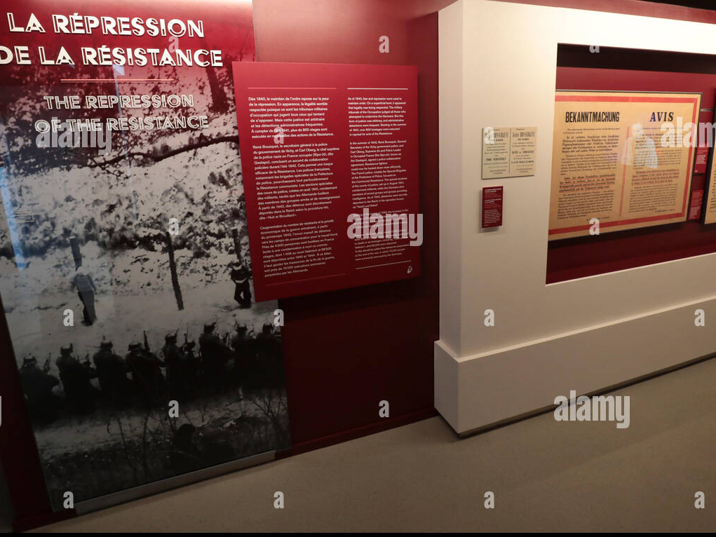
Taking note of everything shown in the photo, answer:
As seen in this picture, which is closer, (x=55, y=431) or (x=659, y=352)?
(x=55, y=431)

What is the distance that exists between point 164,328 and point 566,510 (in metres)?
2.24

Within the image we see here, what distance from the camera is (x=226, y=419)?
254 centimetres

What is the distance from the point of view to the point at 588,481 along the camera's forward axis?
2.37 m

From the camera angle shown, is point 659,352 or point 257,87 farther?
point 659,352

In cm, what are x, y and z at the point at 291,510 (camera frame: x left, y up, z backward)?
(34, -125, -235)

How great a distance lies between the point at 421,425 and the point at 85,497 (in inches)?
75.2

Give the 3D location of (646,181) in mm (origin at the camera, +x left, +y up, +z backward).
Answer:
(-2123, 635, -3110)

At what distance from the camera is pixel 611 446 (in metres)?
2.63

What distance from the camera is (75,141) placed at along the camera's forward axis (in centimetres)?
201

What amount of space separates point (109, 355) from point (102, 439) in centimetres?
46

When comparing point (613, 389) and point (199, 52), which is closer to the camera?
point (199, 52)

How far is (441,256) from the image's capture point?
2725 millimetres

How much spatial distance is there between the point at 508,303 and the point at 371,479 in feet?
4.25

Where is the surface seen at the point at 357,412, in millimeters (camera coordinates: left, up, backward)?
(-4, -911, -2832)

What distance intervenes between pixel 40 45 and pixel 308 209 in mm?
1297

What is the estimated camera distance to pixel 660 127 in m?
3.05

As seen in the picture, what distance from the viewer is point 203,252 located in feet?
7.56

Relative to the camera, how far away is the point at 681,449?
8.42 feet

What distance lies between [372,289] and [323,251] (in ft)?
1.38

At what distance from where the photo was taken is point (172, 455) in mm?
2497
